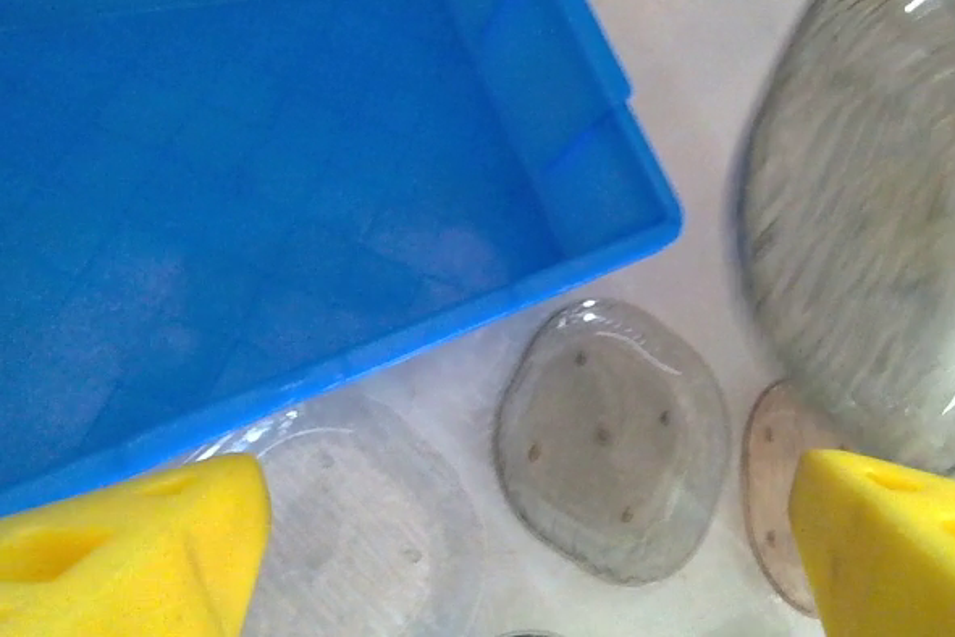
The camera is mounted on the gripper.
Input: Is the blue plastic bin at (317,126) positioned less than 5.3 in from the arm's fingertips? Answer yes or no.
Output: no
